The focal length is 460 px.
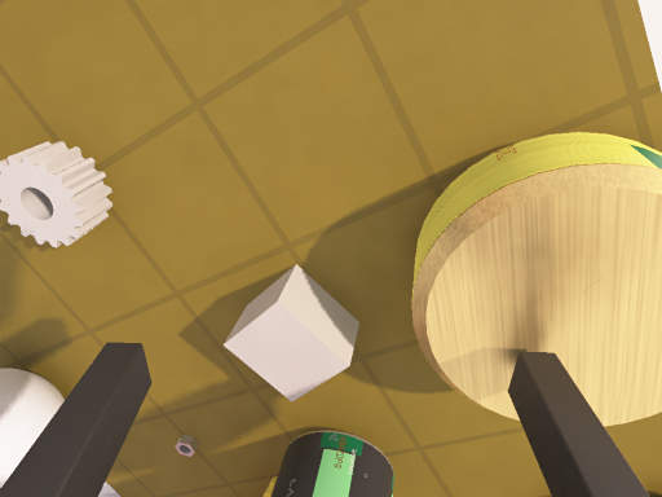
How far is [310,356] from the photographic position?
0.518 ft

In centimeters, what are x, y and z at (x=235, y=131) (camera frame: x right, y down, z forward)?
(-3.1, -3.8, 14.9)

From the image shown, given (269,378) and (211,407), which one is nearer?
(269,378)

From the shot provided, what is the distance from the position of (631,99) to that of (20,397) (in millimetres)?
256

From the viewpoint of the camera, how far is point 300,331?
15.3cm

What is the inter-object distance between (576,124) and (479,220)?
46 millimetres

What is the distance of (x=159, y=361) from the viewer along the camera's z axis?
21.2 cm

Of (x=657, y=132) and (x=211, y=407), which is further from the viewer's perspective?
(x=211, y=407)

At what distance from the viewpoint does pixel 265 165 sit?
0.15 metres

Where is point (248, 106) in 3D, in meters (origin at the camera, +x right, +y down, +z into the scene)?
(-0.026, -0.045, 0.144)

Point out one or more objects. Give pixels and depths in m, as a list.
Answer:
- gear [61,184]: 0.152 m
- block [295,334]: 0.154 m
- can [548,272]: 0.113 m
- nut [186,445]: 0.231 m

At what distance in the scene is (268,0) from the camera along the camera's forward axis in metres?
0.13

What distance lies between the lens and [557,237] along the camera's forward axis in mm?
108

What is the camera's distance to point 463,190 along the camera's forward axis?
12.5cm

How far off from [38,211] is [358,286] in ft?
0.39

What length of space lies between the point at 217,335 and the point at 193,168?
0.07 m

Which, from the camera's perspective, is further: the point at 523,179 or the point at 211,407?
the point at 211,407

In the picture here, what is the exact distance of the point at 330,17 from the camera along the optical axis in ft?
0.41
